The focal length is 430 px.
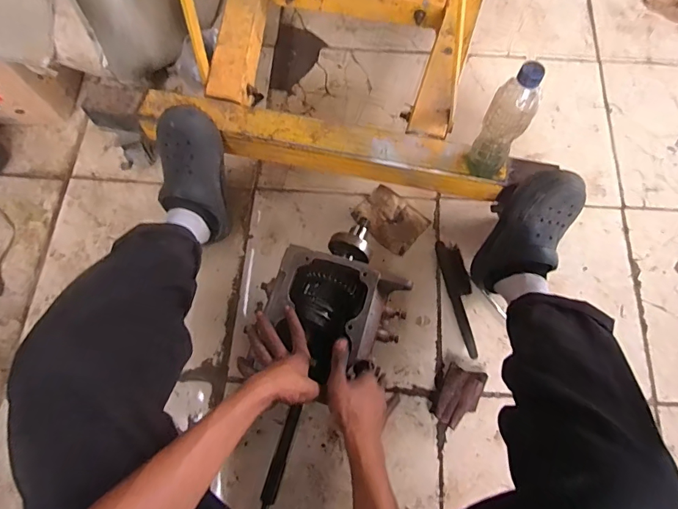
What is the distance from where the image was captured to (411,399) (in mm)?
800

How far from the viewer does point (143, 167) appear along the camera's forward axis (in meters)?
0.94

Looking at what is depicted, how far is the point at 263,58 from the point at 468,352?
833 millimetres

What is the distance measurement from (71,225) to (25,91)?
0.28 metres

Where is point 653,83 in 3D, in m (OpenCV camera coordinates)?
(0.767, -0.416, 1.029)

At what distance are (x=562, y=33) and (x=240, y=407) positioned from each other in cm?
116.8

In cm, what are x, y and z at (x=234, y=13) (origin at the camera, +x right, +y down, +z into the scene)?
(-21.5, -49.7, 89.4)

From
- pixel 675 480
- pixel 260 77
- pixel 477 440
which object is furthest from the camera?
pixel 260 77

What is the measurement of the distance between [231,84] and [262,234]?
11.77 inches

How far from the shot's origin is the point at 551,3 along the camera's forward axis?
3.655ft

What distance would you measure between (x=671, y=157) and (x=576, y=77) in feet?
0.94

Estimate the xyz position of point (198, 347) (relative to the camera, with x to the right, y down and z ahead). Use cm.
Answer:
(-27.2, 18.0, 84.5)

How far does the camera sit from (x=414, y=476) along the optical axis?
759mm

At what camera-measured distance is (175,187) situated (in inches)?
30.82

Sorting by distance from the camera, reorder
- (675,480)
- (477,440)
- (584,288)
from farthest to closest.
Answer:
(584,288), (477,440), (675,480)

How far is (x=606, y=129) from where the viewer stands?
981 millimetres

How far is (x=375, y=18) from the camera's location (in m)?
0.97

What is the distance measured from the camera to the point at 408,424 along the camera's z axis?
2.576 feet

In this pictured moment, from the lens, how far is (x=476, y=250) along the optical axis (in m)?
0.86

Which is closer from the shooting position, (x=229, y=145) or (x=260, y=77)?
(x=229, y=145)

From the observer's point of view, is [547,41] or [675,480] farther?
[547,41]

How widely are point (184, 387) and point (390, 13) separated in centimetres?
89.3

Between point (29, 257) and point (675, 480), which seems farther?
point (29, 257)
